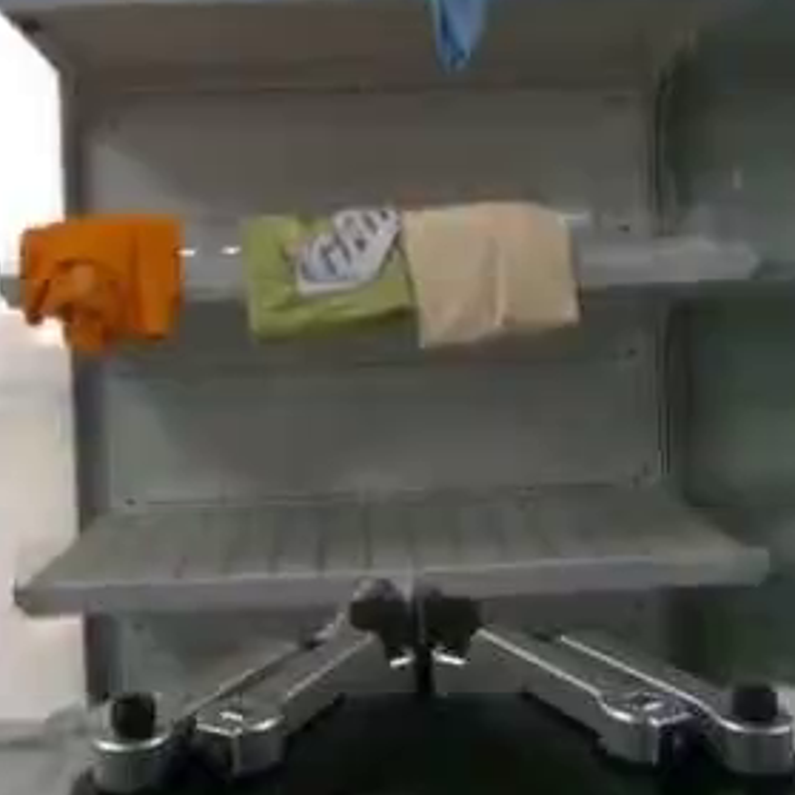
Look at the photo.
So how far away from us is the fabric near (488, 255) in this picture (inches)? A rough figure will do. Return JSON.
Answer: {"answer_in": 43}
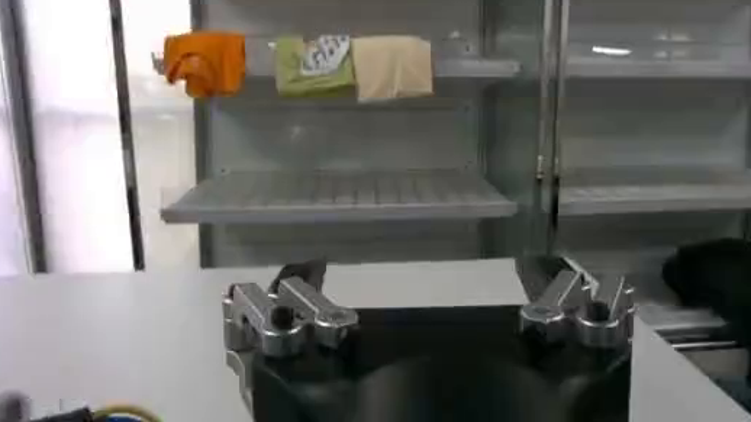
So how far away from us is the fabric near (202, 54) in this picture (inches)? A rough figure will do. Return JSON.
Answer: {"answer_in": 44}
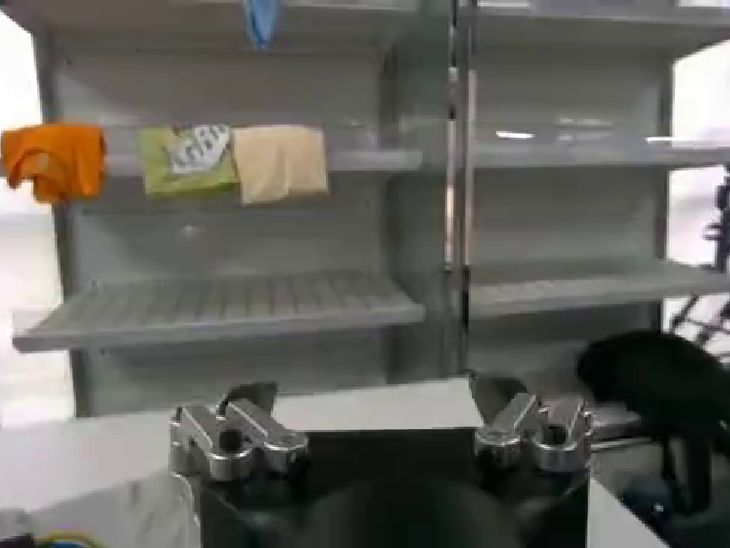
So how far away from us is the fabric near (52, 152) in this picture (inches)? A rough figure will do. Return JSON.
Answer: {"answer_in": 38}
